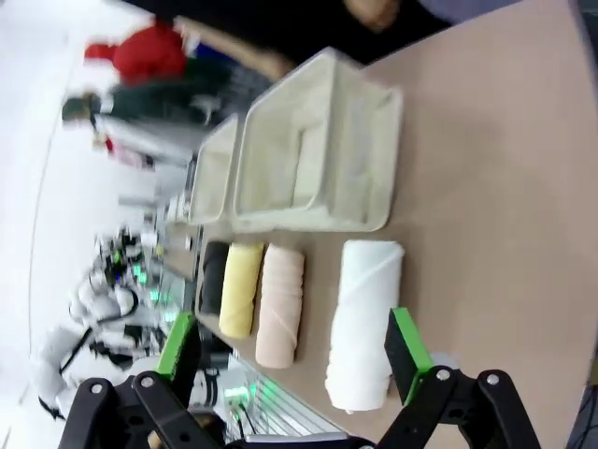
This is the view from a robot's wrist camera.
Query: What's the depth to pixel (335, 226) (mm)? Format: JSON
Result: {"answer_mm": 489}
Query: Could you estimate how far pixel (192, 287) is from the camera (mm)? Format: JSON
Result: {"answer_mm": 2087}
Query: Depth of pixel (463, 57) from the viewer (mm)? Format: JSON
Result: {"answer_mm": 374}
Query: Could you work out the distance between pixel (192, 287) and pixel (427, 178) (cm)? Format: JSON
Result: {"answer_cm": 192.7}
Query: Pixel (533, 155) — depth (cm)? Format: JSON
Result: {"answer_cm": 29.1}
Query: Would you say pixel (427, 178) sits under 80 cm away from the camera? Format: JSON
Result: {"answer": true}
